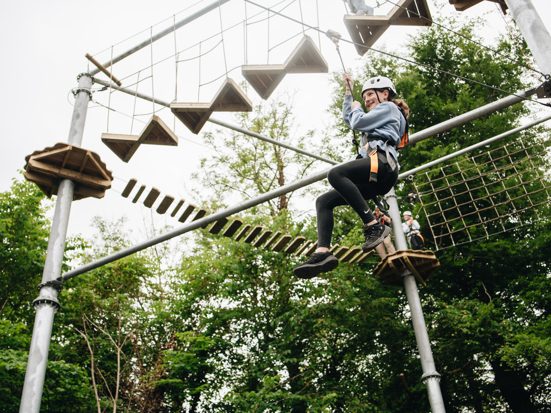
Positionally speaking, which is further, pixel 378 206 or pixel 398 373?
pixel 398 373

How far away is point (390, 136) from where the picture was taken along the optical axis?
4143 mm

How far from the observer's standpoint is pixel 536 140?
55.3 ft

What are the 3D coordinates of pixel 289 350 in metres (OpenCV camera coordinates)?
(0.34, 3.50, 12.67)

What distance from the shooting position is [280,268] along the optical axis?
1476 centimetres

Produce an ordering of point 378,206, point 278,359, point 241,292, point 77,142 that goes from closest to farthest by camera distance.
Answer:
point 378,206 < point 77,142 < point 278,359 < point 241,292

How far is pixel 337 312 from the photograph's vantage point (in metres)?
13.5

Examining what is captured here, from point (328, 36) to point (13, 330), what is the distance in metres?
11.1

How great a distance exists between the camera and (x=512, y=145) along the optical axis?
16.1 metres

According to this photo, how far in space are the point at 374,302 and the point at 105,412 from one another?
740 centimetres

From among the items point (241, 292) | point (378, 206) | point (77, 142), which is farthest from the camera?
point (241, 292)

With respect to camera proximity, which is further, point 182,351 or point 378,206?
point 182,351

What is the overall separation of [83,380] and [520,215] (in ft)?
43.6

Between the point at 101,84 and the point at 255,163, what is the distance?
13.1 metres

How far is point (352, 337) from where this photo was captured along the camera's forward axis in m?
14.8

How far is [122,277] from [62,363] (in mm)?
4338

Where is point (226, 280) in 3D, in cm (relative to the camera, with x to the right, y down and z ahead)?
(-149, 228, 1607)

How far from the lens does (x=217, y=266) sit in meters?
15.4

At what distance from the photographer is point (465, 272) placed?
16.1 meters

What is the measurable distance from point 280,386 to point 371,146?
10.3 m

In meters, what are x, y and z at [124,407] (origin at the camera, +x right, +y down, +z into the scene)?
(-3.64, 4.83, 12.61)

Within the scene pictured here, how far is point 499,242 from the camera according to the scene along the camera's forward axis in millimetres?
15068

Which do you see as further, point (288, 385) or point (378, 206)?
point (288, 385)
